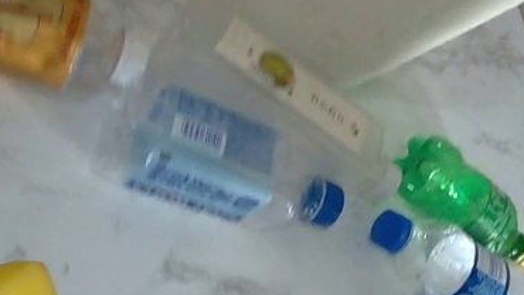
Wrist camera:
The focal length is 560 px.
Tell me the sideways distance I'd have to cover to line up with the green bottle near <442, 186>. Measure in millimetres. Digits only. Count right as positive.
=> +93
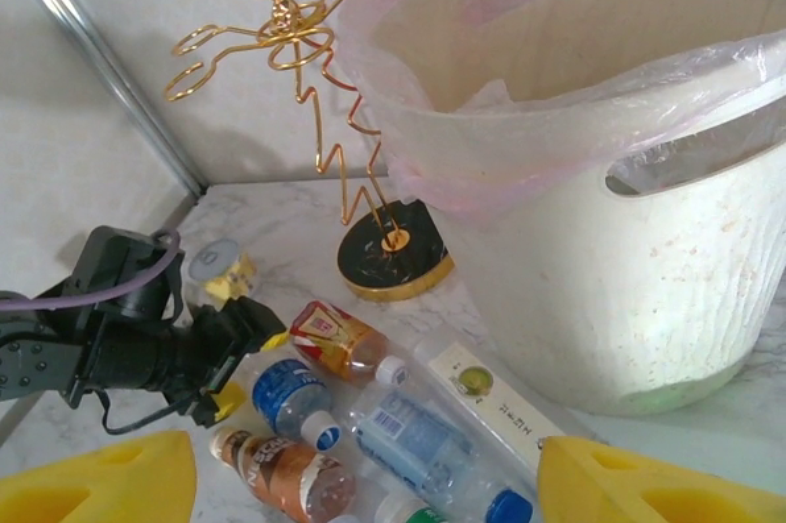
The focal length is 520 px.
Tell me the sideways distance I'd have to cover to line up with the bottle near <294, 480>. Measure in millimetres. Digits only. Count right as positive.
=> -57
